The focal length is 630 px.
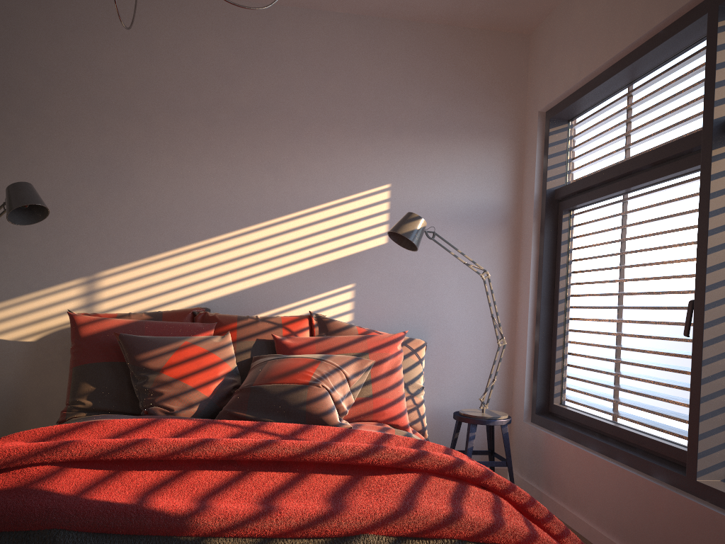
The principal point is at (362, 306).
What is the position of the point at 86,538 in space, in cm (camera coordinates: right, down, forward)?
(-70, 59, 159)

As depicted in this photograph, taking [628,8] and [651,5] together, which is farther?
[628,8]

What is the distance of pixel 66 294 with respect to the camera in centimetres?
370

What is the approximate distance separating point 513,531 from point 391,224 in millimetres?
2503

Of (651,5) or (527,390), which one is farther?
(527,390)

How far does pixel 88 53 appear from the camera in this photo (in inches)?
146

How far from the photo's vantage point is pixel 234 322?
3.54 meters

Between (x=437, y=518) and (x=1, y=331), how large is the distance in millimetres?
3025

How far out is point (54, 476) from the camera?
1.75 metres

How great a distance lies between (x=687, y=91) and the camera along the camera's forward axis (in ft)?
9.05

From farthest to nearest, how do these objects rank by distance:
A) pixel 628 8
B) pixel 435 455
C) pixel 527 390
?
pixel 527 390, pixel 628 8, pixel 435 455

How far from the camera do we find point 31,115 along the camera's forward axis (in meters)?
3.67

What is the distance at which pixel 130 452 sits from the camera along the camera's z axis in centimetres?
182

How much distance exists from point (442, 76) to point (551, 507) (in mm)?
2690

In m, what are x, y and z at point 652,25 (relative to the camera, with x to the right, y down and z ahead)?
(1.27, -1.23, 2.74)

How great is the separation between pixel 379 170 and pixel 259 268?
98 centimetres

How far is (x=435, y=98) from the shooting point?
4.01 meters

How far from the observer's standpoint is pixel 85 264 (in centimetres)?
371

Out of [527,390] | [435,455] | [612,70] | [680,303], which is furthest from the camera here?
[527,390]

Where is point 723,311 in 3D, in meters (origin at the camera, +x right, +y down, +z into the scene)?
(1.39, 0.02, 2.41)

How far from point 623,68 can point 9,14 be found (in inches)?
135

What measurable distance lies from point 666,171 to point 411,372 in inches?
65.2

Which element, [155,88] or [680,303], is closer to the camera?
[680,303]
